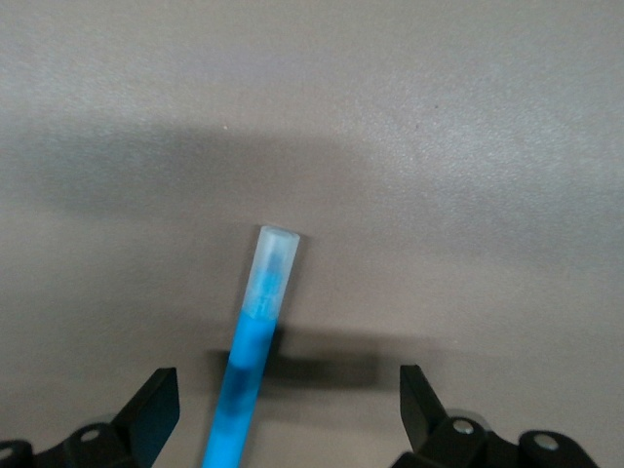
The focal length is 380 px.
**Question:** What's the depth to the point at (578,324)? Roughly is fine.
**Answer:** 6 inches

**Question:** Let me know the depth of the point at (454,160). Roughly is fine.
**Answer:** 6 inches

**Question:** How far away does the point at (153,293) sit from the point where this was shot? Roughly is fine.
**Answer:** 6 inches

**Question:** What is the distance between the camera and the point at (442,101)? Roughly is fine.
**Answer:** 5 inches

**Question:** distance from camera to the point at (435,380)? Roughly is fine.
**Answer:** 6 inches

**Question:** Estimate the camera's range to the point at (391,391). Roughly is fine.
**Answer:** 6 inches

